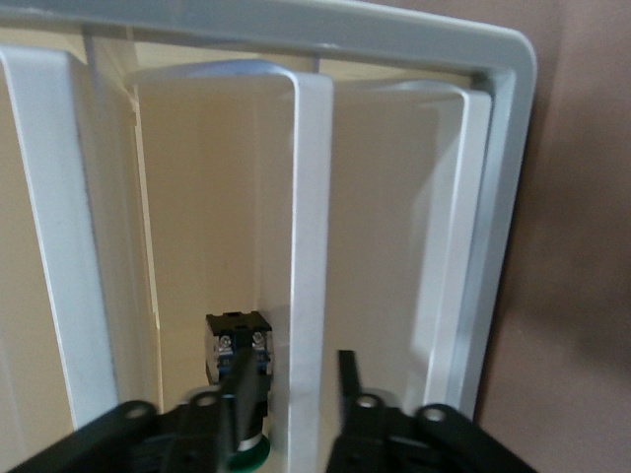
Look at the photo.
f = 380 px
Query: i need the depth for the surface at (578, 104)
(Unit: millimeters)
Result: Roughly 134 mm
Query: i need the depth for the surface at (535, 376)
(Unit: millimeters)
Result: Roughly 154 mm
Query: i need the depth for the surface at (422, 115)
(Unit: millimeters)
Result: Roughly 165 mm
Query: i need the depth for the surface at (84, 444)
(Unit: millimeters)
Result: Roughly 98 mm
